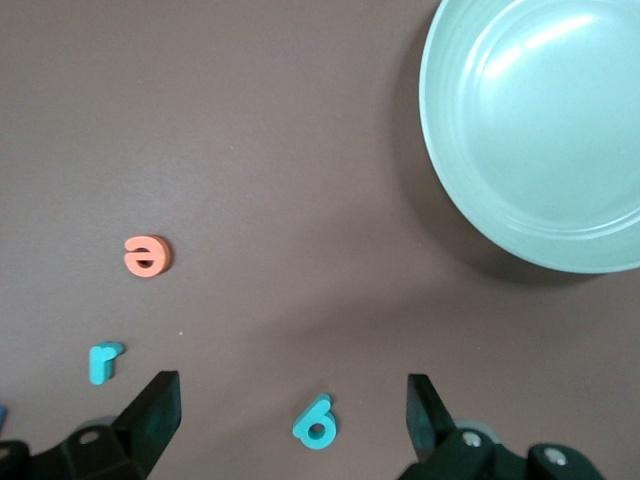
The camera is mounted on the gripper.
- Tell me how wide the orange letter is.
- 0.027 m
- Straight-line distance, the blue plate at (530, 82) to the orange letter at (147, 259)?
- 0.252 m
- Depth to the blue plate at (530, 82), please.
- 0.226 m
